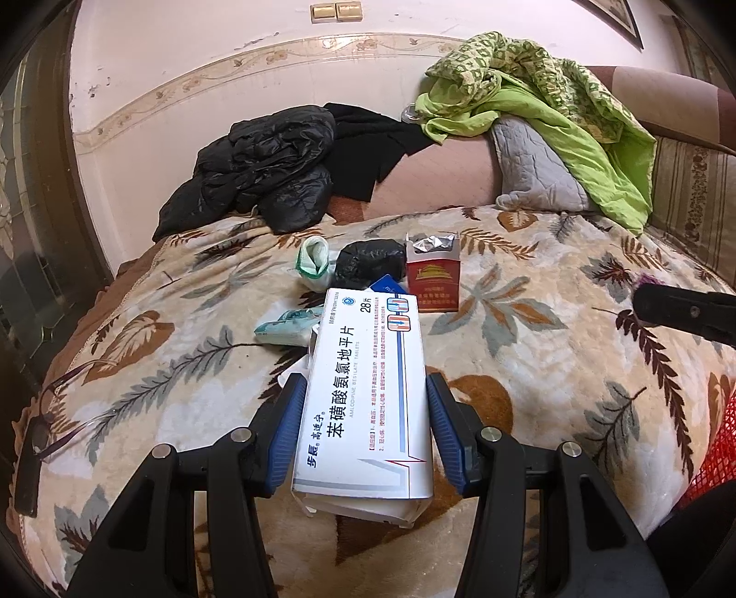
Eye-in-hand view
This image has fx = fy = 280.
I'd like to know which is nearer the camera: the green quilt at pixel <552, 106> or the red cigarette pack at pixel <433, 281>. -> the red cigarette pack
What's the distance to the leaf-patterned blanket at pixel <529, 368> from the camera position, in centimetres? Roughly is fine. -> 21 centimetres
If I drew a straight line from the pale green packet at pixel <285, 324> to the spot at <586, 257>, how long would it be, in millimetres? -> 471 millimetres
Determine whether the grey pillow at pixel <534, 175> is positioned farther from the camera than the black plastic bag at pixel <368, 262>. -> yep
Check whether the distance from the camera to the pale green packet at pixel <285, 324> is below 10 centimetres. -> nope
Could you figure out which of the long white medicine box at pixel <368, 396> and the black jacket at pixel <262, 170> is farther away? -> the black jacket
